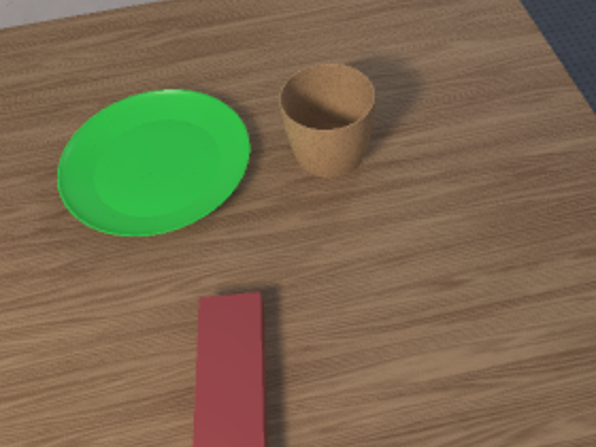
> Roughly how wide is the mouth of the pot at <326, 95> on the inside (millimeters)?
113
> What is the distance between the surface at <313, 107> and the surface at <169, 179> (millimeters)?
213
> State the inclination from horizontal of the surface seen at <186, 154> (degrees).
0
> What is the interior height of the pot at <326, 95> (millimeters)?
96
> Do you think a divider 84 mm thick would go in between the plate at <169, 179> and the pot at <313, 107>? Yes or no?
No.
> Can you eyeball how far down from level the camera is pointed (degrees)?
55
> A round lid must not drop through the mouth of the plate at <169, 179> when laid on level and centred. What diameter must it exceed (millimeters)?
246
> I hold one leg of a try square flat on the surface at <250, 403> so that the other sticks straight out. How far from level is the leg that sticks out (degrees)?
90
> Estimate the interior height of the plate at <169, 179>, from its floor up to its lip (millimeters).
18
